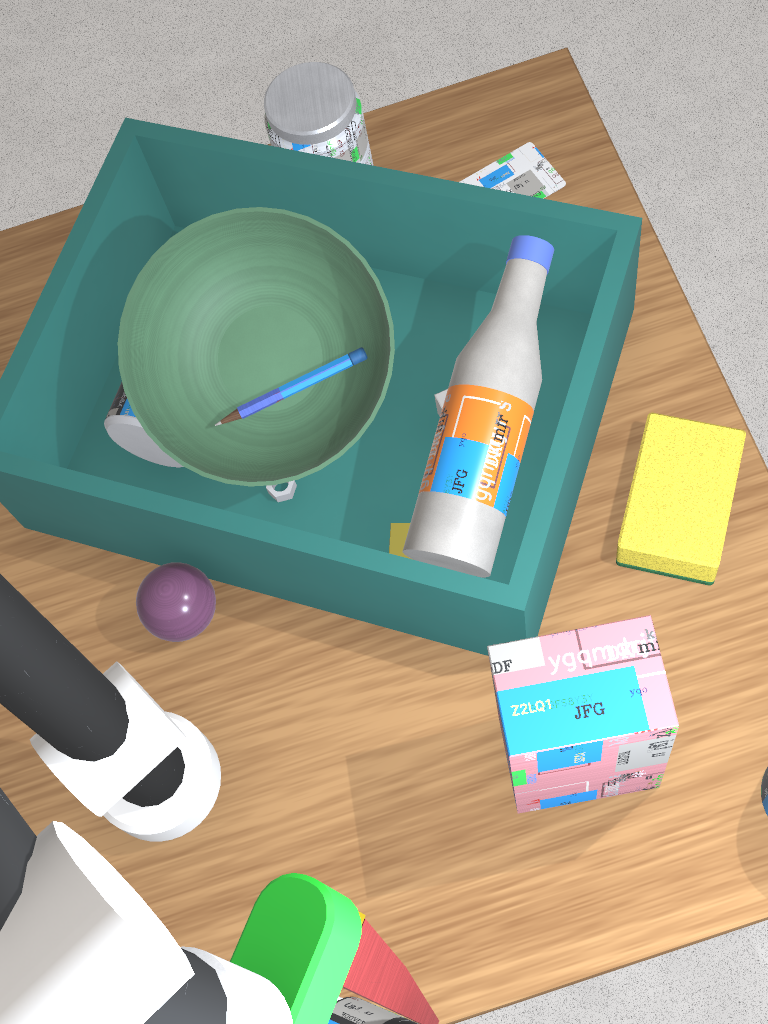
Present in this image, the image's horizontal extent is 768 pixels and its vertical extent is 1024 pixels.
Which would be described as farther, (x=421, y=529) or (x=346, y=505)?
(x=346, y=505)

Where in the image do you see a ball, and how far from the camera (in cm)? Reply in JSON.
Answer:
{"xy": [175, 602], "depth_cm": 93.9}

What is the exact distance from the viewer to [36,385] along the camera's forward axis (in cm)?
97.4

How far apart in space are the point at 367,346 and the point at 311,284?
0.06 m

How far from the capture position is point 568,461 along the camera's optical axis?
2.866 ft

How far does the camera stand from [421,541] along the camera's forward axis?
2.860ft

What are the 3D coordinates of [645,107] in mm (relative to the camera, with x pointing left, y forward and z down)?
(-442, 2282, -683)

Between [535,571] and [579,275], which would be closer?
[535,571]

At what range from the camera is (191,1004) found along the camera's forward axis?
1.436 feet

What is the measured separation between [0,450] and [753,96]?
1717mm

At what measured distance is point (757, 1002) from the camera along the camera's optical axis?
67.42 inches

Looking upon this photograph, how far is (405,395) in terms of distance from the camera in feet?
3.41

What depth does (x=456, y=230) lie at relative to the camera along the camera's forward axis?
100.2cm

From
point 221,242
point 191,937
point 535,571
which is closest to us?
point 535,571

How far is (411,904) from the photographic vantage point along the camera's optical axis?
892 millimetres

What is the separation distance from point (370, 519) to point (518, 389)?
174mm

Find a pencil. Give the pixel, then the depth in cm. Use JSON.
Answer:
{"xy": [296, 386], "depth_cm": 96.3}

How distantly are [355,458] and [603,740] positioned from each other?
34.8 centimetres

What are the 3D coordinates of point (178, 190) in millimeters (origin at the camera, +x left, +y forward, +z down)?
(164, 1076, -256)
